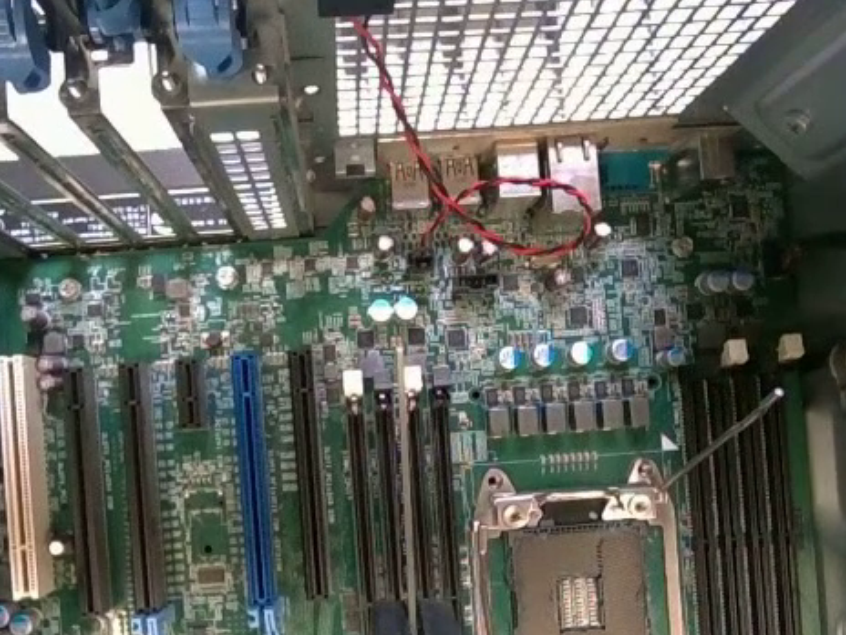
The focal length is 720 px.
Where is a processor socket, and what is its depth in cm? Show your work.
Location: (577, 601)
Endpoints: (473, 590), (680, 578)
Size in pixels = sqrt((680 - 473)^2 + (590 - 578)^2) = 207 px
Actual size: about 7.8 cm
Depth = focal length * actual size / size in pixels = 720 * 7.8 / 207 = 27.1 cm
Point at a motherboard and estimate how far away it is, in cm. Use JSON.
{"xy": [201, 524], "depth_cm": 26.7}
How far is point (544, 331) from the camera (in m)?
0.268
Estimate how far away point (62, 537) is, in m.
0.261
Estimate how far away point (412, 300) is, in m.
0.259
